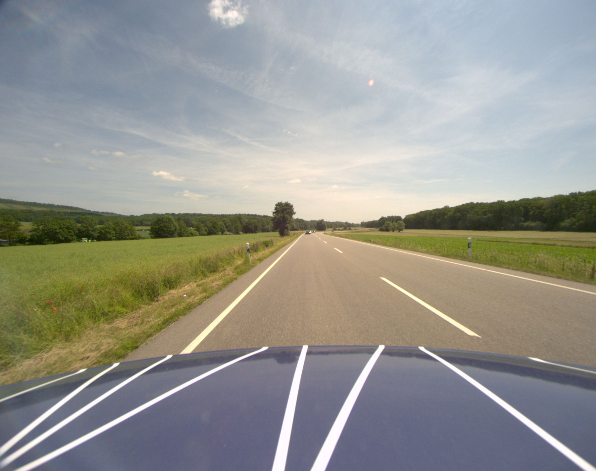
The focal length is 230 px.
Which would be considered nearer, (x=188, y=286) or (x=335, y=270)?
(x=188, y=286)

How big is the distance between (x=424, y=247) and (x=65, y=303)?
122 feet

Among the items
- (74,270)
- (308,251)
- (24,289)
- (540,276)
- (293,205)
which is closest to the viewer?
(24,289)

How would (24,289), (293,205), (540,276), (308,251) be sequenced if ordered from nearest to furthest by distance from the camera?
(24,289), (540,276), (308,251), (293,205)

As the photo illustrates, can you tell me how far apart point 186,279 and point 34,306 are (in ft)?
12.0

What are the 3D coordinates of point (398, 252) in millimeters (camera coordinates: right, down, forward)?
(6850, 1137, 15120)

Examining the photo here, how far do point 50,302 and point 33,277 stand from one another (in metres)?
4.38

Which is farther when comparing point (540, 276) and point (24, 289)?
point (540, 276)

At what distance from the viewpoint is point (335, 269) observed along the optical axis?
9409 mm

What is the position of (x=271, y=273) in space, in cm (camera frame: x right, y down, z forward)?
(-99, 148, 880)

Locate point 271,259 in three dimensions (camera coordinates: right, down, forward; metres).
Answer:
(-1.47, 1.38, 13.18)

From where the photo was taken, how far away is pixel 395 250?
16.3 metres

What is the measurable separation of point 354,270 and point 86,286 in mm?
8818

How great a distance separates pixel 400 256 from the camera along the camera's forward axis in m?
12.8

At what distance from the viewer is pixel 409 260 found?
11135 mm

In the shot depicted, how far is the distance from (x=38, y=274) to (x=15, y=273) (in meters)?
0.78

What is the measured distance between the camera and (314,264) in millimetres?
10801

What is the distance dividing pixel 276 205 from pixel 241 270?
54760 millimetres

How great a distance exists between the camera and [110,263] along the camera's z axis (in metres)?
11.8

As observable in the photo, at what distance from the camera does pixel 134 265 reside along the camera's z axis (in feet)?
35.8

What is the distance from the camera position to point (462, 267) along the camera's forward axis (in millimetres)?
8958

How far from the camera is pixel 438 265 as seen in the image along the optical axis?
31.8 feet

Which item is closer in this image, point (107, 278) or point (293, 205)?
point (107, 278)
